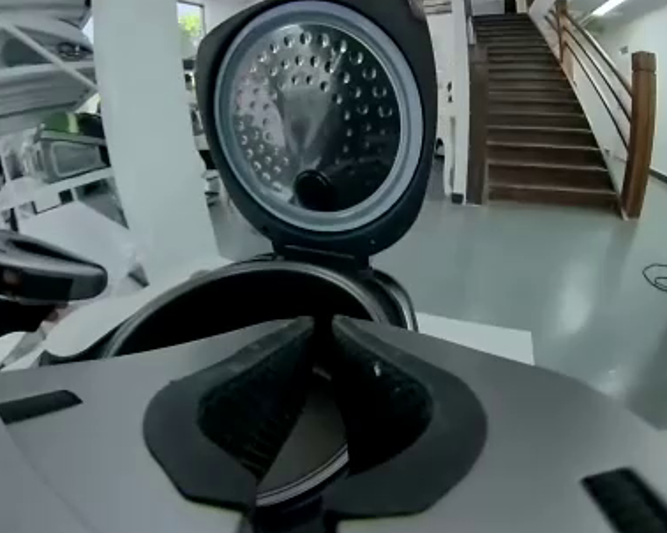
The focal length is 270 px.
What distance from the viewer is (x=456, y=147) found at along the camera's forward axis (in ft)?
6.545

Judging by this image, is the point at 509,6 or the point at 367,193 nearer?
the point at 367,193

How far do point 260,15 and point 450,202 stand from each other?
238.5 centimetres

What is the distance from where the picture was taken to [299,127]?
0.234 metres

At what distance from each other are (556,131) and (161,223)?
10.884 ft

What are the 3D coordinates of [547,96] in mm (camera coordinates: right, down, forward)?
(2573, -1779, 2189)

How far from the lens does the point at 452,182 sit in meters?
2.219

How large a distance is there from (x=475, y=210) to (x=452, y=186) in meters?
0.336

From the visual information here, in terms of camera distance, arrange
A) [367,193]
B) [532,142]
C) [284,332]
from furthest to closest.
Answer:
[532,142]
[367,193]
[284,332]

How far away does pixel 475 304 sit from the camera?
1.330 m

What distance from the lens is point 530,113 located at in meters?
2.190

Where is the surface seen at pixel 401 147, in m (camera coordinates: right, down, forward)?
(0.059, -0.098, 0.206)

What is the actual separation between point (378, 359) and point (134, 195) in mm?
945

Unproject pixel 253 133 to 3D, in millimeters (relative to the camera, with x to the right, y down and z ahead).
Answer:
(-89, -143, 257)

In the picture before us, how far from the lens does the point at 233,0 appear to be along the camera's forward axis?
4.143 meters

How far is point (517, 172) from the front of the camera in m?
2.040

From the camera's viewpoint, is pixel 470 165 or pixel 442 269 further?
pixel 470 165

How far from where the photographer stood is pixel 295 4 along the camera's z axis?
0.486 feet

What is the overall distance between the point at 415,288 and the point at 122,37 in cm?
168.2

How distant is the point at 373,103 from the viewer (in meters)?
0.192

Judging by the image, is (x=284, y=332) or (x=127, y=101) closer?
(x=284, y=332)

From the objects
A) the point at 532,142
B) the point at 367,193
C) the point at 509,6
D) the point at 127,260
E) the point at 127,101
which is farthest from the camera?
the point at 509,6

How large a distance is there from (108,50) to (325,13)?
2.782 ft
